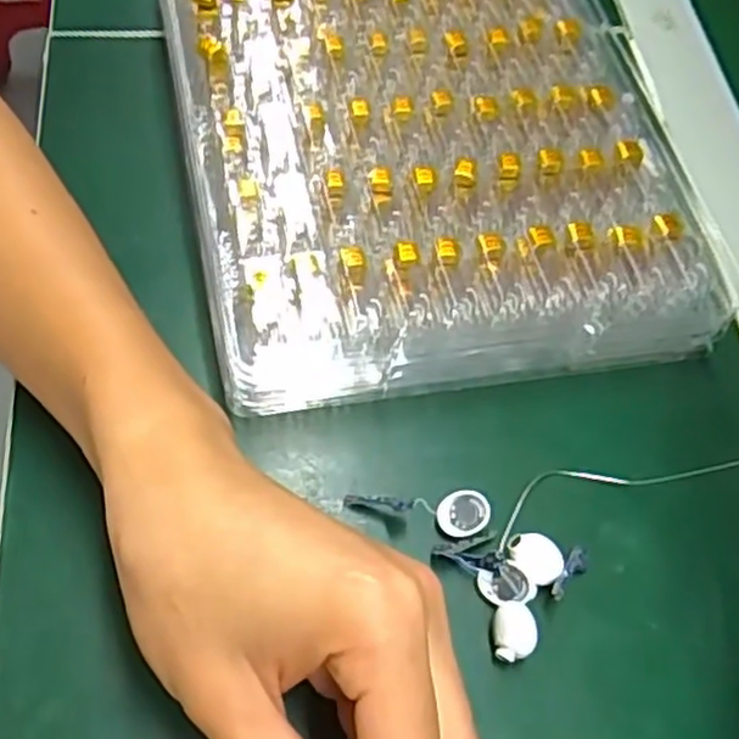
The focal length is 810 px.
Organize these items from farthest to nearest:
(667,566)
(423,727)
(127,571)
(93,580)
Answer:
(667,566) → (93,580) → (127,571) → (423,727)

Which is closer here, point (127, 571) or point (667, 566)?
point (127, 571)

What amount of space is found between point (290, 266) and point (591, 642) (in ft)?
0.56

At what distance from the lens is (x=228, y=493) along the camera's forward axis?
21.7cm

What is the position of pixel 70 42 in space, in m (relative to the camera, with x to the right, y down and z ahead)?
(-0.153, -0.163, 0.412)

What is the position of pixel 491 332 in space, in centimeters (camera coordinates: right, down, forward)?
(4.4, -1.2, 31.7)

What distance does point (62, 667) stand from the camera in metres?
0.25

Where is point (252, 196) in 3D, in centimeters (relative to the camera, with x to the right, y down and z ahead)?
(-4.7, -6.6, 32.2)

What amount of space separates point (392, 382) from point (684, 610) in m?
0.13

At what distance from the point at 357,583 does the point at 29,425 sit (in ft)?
0.49

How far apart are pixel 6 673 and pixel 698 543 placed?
9.74 inches

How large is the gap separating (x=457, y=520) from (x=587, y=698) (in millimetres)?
72

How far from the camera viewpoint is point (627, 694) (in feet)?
0.90

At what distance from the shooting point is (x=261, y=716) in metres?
0.20

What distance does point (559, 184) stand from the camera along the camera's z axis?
0.35m

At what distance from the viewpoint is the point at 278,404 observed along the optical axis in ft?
0.98

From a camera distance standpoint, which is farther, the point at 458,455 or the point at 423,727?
the point at 458,455

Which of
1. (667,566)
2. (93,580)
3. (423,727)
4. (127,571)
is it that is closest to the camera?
(423,727)

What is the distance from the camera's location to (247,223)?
0.32 m

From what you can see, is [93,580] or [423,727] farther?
[93,580]

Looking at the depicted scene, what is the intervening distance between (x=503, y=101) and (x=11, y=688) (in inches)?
11.83

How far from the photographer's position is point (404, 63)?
0.38 meters

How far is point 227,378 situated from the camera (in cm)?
30.0
